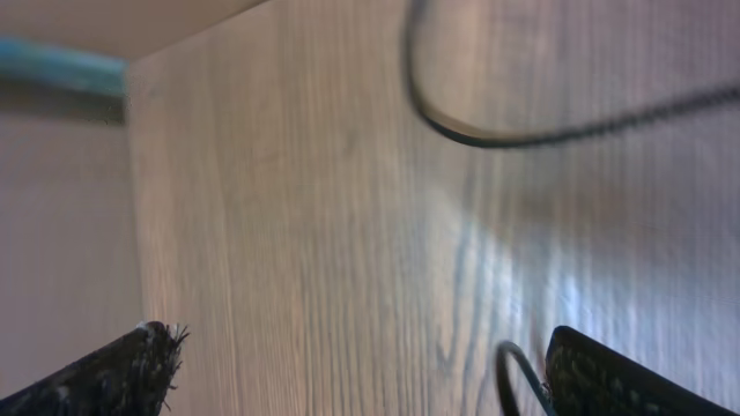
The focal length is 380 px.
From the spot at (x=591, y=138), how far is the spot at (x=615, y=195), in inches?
1.2
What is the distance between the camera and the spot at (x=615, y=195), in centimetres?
18.1
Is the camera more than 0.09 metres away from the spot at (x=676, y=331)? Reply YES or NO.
YES
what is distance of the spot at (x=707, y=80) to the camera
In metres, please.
0.161
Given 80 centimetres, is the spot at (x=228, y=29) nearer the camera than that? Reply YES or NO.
YES
